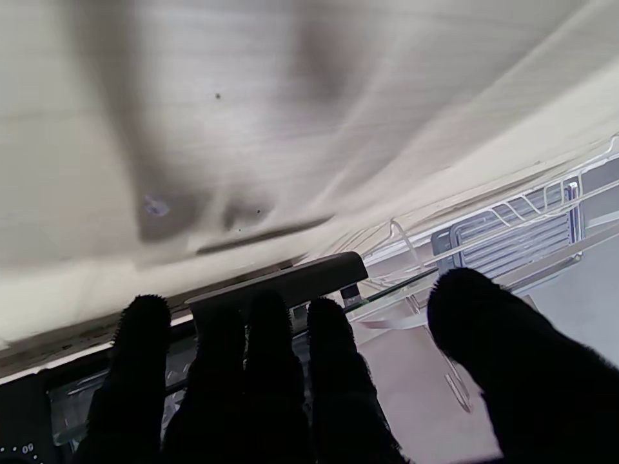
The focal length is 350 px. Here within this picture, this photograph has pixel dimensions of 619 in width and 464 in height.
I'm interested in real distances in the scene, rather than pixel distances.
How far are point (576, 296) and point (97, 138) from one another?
49.87 inches

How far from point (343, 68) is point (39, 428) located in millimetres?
272

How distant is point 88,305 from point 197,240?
0.09 m

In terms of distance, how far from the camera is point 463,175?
30.2 cm

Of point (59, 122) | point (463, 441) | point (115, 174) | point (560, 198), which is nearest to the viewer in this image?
point (59, 122)

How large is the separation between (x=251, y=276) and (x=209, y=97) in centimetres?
28.6

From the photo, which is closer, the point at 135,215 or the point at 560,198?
the point at 135,215

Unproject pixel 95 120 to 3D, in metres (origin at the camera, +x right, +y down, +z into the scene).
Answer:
(-0.043, -0.022, 0.068)

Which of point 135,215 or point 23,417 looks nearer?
point 135,215

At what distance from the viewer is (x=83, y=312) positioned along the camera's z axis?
21.7cm

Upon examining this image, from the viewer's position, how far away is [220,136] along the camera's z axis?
9.2cm

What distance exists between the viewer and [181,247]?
0.17 meters

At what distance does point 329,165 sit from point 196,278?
0.16m

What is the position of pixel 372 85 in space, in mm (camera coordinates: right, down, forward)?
(17, -41, 99)

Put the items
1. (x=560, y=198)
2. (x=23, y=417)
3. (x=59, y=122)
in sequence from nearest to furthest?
(x=59, y=122)
(x=23, y=417)
(x=560, y=198)

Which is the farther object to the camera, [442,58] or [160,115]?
[442,58]

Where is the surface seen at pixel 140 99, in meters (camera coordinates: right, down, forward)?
(-0.033, -0.026, 0.068)

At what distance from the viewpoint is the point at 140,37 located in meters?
0.06

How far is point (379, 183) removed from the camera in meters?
0.21

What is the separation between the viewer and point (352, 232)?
0.36 metres

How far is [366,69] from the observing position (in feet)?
0.30

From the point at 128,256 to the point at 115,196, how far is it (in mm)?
63

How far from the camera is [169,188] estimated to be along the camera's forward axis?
10.8 cm
